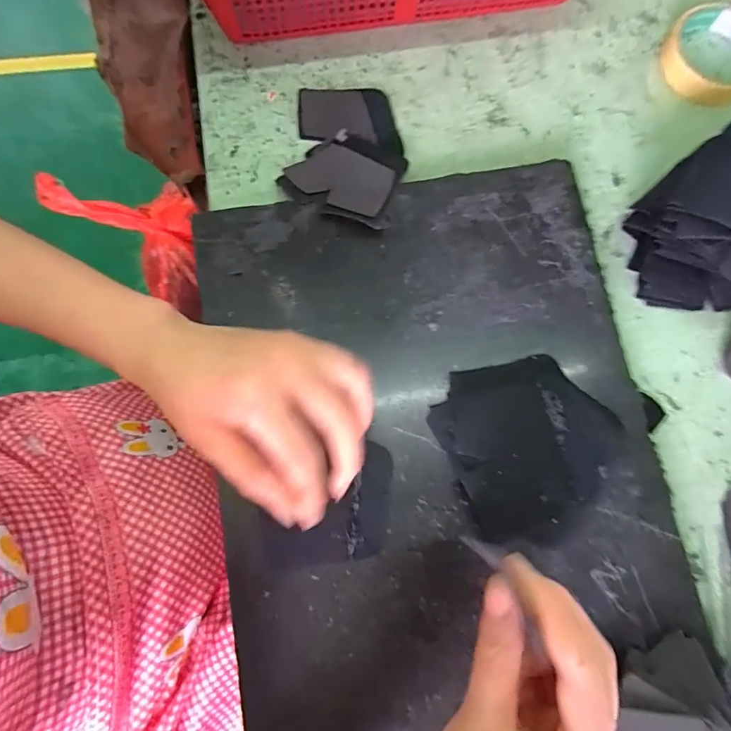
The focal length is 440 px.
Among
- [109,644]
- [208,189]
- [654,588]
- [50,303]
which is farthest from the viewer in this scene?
[208,189]

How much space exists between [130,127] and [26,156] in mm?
1292

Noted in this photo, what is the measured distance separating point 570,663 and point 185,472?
31.6 cm

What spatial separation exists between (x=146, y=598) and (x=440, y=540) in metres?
0.221

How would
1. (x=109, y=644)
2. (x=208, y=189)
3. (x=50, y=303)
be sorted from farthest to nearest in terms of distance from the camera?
(x=208, y=189) → (x=109, y=644) → (x=50, y=303)

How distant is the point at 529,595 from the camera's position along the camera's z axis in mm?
182

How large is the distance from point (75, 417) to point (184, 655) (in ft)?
0.689

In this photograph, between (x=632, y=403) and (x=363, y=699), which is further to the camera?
(x=632, y=403)

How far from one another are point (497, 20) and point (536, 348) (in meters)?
0.318

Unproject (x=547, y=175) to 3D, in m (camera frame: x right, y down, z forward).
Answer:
(0.143, -0.148, 0.339)

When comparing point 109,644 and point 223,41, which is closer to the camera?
point 109,644

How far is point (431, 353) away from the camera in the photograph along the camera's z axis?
0.309m

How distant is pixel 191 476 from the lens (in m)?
0.379

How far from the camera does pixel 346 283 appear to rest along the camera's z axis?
0.320 metres

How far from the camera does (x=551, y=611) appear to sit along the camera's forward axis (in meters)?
0.177

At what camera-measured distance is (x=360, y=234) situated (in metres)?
0.330

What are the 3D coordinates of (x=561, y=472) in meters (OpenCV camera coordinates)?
(0.121, 0.066, 0.262)

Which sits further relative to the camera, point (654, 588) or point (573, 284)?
point (573, 284)

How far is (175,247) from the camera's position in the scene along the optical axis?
91.9cm

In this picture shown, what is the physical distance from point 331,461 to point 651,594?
0.227 m

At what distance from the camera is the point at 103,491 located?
0.328m

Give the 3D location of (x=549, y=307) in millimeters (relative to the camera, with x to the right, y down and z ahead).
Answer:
(135, -42, 314)

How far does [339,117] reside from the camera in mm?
373
